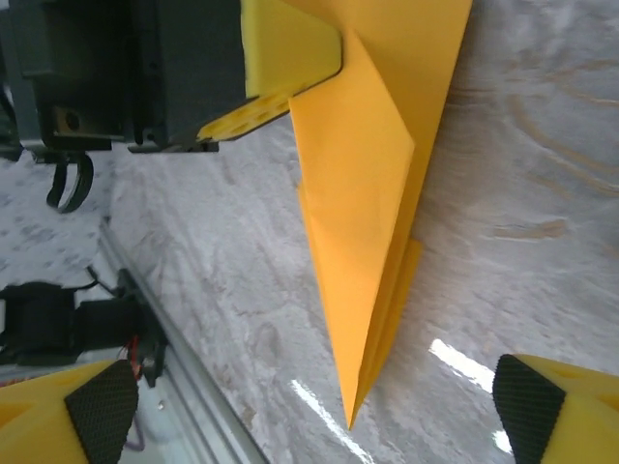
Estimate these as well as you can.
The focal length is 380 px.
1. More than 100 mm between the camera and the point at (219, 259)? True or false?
True
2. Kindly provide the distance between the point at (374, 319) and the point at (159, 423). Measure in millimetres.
381 mm
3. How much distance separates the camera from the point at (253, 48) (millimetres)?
124 mm
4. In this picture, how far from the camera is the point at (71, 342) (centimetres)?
41.7 cm
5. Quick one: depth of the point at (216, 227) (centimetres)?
32.5 cm
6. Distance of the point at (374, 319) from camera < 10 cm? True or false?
False
